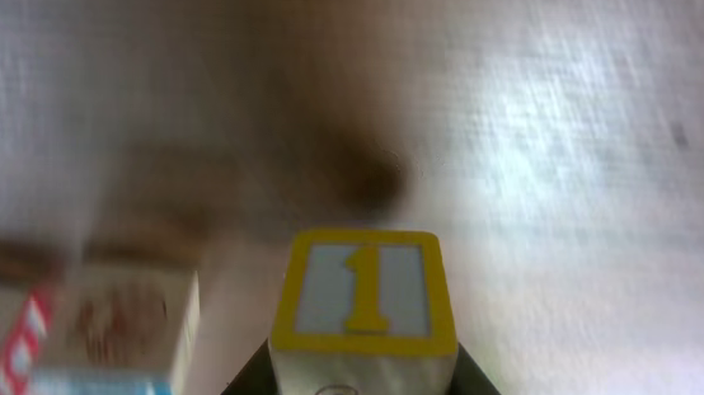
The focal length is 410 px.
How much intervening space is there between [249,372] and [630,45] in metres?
0.083

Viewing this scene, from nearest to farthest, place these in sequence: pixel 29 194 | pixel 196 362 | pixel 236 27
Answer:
pixel 236 27 < pixel 29 194 < pixel 196 362

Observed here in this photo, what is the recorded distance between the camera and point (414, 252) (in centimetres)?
8.1

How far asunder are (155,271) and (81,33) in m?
0.066

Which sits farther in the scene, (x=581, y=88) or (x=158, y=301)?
(x=158, y=301)

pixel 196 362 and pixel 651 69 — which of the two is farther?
pixel 196 362

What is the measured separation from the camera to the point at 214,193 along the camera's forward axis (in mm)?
88

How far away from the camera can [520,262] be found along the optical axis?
0.365ft

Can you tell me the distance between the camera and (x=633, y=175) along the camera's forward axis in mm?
86

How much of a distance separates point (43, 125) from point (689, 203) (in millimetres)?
135

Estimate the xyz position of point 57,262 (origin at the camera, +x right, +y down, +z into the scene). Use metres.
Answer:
(-0.076, 0.017, 0.108)

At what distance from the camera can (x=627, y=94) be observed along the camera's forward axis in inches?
2.77

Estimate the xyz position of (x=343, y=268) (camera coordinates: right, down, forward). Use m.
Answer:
(-0.001, 0.014, 0.078)

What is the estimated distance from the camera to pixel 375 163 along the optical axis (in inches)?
3.22

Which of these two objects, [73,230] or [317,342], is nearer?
[317,342]

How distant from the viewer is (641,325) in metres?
0.145

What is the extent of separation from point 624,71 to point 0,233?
135 millimetres

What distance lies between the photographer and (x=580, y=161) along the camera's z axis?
0.270ft

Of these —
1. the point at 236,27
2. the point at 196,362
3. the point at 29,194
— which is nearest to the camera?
the point at 236,27

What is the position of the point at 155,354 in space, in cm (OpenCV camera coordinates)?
(-4.6, 3.7, 9.7)

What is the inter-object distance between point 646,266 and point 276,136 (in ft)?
0.357

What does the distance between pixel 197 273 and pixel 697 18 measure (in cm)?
11.7

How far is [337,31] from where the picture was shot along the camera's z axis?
0.061 m
